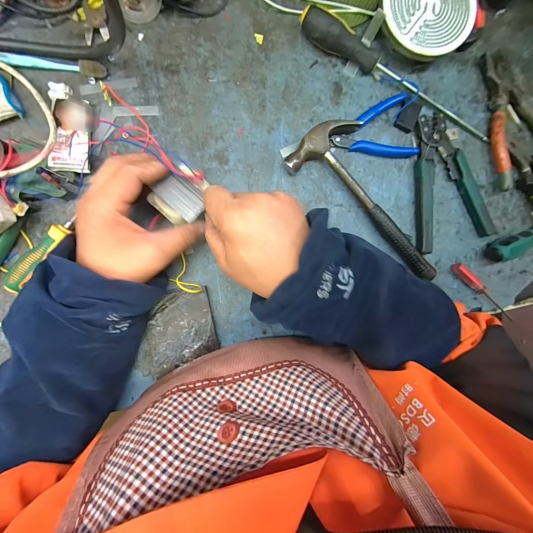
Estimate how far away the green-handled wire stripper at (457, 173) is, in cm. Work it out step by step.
Edges: (443, 118), (478, 236)
True size across the view ≈ 16.7 cm
Size in pixels = √((478 − 443)² + (236 − 118)²) = 123 px
Focal length ≈ 260 px
Distance = focal length × true size ÷ size in pixels = 260 × 16.7 ÷ 123 = 35.3 cm
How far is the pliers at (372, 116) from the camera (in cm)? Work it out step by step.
Edges: (336, 147), (416, 147)
True size across the view ≈ 10.6 cm
Size in pixels = 416 − 336 = 80 px
Distance = focal length × true size ÷ size in pixels = 260 × 10.6 ÷ 80 = 34.5 cm
